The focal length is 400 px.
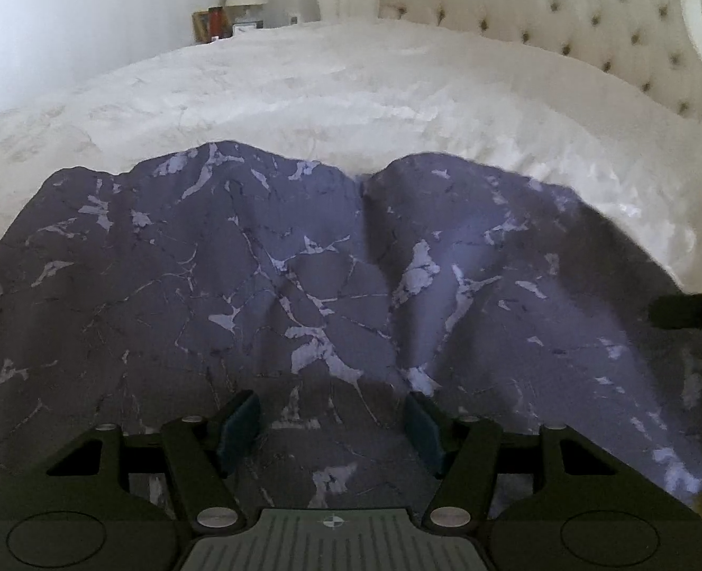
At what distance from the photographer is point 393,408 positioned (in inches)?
5.63

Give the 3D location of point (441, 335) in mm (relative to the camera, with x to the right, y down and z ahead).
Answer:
(38, 21, 163)

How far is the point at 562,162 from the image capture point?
0.455m

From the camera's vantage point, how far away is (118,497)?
5.6 cm

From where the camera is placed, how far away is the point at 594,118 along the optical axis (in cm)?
67.6

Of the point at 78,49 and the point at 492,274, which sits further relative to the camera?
the point at 78,49

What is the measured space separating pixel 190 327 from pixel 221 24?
165.2 cm

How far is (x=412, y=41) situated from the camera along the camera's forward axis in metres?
0.964

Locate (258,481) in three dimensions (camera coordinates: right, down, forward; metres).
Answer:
(-0.032, 0.068, 0.122)

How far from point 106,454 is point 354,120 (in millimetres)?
454

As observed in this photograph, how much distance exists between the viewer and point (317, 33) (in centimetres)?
99.0

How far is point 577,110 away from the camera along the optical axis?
27.32 inches

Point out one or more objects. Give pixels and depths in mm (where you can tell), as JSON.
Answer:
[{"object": "white embroidered bedspread", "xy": [337, 96], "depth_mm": 526}, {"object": "large purple garment", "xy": [284, 285]}, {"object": "cream tufted headboard", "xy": [549, 5]}]

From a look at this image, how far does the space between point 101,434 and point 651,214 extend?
55.4 centimetres

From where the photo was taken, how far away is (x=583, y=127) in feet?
2.011

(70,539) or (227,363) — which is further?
(227,363)

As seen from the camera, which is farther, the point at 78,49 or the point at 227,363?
the point at 78,49

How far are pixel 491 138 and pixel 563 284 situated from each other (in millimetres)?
358
